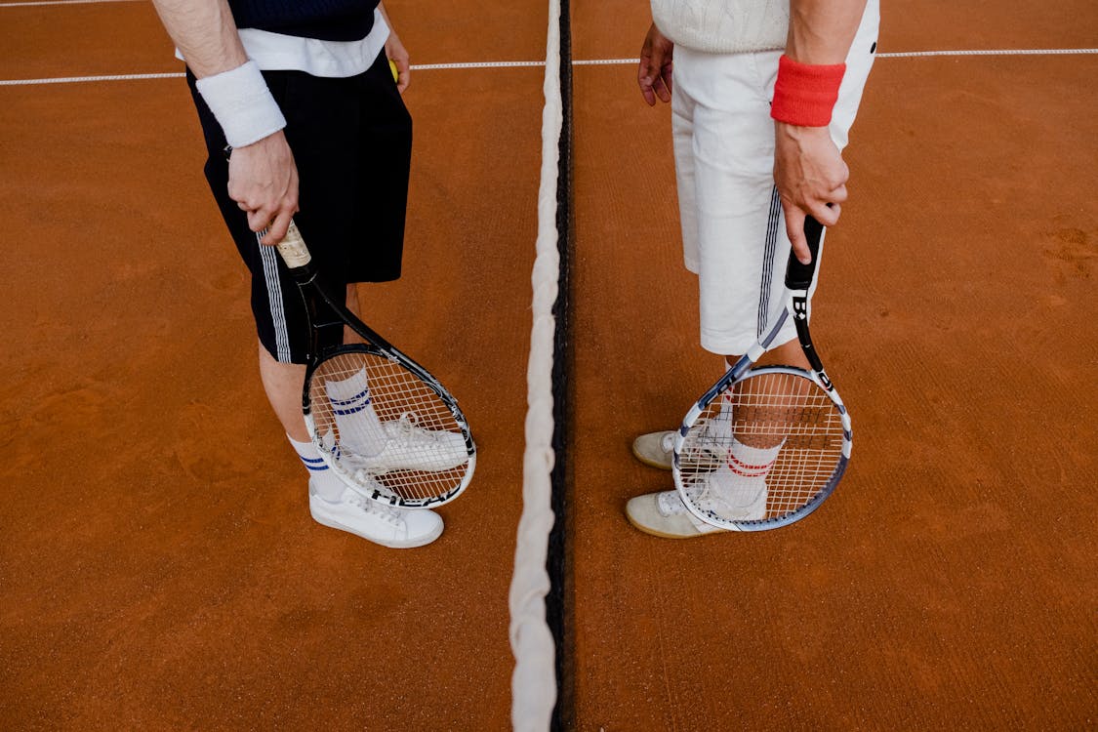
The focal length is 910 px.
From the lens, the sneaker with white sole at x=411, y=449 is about 1.79 meters away.
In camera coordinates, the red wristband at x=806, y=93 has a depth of 1.16 meters.
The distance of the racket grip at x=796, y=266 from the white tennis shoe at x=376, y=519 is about 0.94 meters.
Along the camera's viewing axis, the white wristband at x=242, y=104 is 1.19 meters out.
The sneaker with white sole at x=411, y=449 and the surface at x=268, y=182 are 0.70 meters apart.
